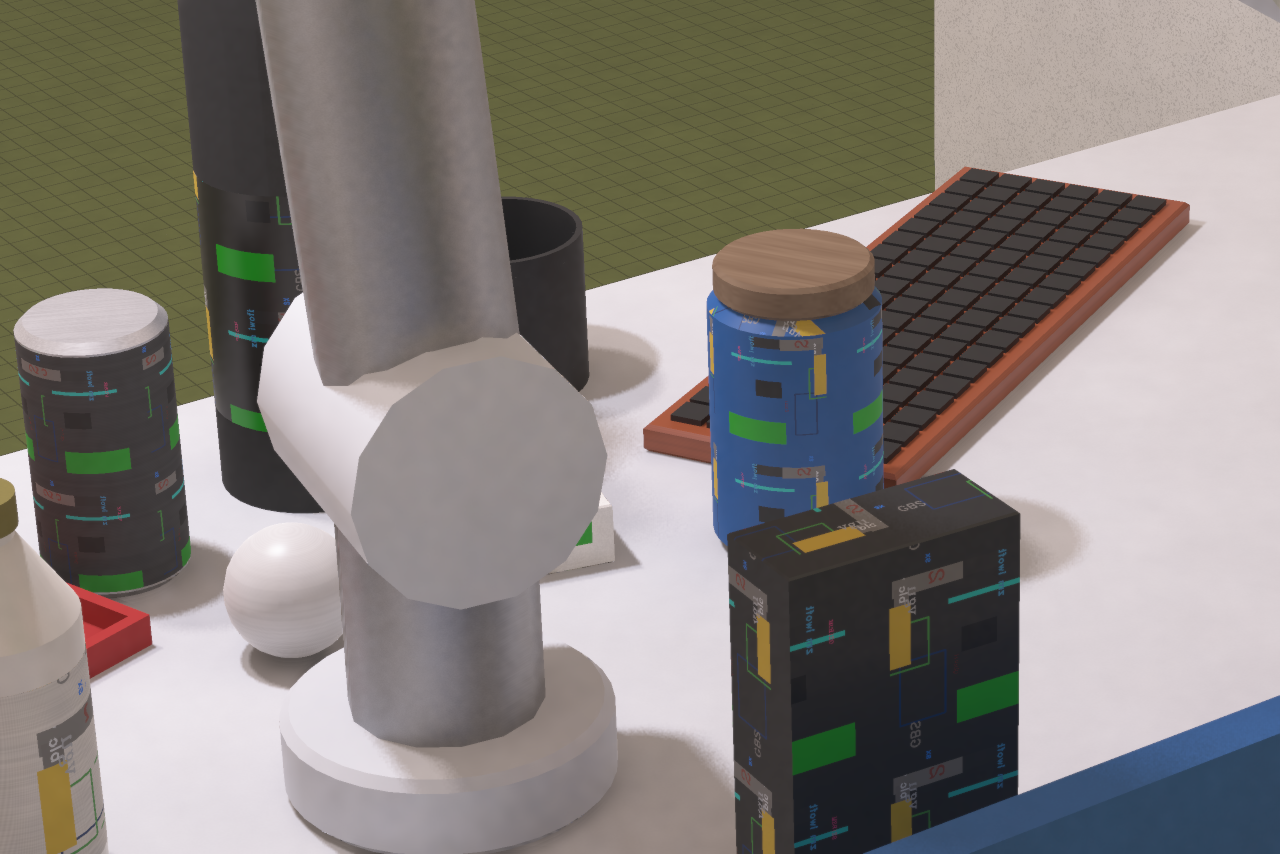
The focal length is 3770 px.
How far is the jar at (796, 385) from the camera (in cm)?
161.3
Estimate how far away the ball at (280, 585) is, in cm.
155.9
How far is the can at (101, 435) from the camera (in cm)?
164.2
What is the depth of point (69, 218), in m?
4.482
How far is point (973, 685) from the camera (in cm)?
133.0
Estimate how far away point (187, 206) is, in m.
4.503
